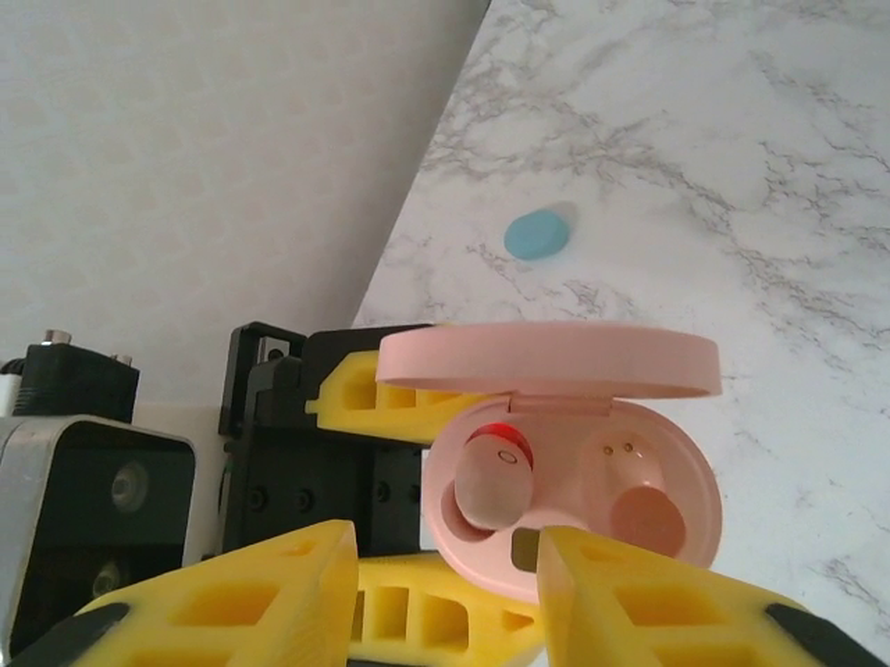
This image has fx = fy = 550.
Query: Using top-left origin pixel coordinates, which of the earbud at x=492, y=475 or the lid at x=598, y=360 has the minimum vertical coordinate?
Result: the lid
Query: Pushing a blind up over this picture from the bottom, which disappears first: the lid or the earbud at x=492, y=475?
Result: the earbud
